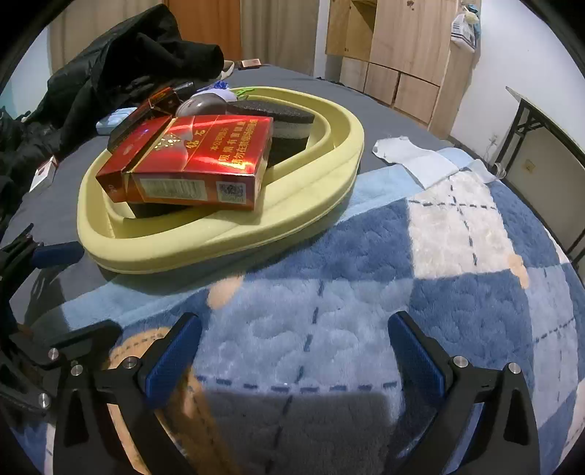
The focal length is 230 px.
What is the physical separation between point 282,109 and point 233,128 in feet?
0.186

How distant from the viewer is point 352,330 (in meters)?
0.102

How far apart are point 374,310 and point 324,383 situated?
44 mm

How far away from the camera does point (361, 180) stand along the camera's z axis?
0.520 feet

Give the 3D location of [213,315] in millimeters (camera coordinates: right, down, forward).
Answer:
(-40, 33, 108)

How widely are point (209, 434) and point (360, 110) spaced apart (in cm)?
36.8

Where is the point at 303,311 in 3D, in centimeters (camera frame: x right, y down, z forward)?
(0.5, 2.9, 10.8)

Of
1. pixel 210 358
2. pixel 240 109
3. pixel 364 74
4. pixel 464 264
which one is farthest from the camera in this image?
pixel 364 74

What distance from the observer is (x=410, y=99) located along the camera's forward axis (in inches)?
47.00

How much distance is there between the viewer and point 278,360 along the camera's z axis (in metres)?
0.095

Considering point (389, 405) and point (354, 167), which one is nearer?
point (389, 405)

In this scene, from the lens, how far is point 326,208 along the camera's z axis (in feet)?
0.383

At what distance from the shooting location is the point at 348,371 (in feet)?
0.298

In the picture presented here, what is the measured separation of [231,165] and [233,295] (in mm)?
64

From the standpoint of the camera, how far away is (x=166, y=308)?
0.111 meters

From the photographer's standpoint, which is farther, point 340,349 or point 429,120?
point 429,120

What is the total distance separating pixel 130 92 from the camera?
1.092 feet

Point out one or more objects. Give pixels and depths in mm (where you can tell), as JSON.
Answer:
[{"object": "round black-and-white sponge", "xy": [282, 124], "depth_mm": 137}, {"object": "white sock", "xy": [413, 157], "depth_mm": 180}, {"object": "blanket", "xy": [402, 278], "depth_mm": 116}, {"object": "black jacket", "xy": [121, 62]}, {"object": "pale yellow tray", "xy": [227, 238], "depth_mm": 101}]
